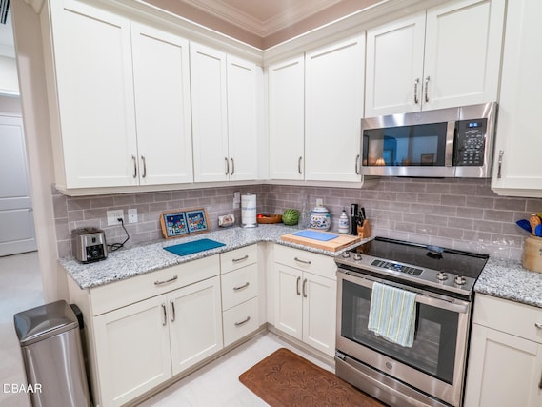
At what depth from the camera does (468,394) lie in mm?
1503

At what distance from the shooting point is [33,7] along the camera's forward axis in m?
1.74

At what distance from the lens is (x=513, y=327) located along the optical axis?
4.44ft

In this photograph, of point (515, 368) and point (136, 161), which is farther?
point (136, 161)

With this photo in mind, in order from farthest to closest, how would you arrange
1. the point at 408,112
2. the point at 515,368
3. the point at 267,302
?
1. the point at 267,302
2. the point at 408,112
3. the point at 515,368

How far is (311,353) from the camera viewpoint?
7.57 feet

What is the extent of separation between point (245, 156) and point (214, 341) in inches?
61.6

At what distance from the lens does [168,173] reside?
2.08 m

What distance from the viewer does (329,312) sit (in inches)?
81.8

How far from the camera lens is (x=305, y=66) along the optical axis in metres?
2.34

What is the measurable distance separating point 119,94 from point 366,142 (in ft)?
5.54

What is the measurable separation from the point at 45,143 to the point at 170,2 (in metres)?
1.44

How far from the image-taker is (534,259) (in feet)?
5.21

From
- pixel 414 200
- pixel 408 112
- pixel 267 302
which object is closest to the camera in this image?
pixel 408 112

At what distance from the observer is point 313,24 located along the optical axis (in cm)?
253

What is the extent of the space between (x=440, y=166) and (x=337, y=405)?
64.3 inches

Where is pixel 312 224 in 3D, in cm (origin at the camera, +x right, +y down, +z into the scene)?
(39, 19, 261)

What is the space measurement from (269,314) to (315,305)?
0.57m

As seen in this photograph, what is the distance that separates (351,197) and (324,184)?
1.05 feet

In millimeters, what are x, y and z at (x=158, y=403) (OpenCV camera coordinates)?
(-734, 1306, 1831)

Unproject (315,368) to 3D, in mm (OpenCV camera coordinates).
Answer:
(342, 1259, 2148)

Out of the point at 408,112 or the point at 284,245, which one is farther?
the point at 284,245

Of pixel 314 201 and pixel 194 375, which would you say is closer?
pixel 194 375
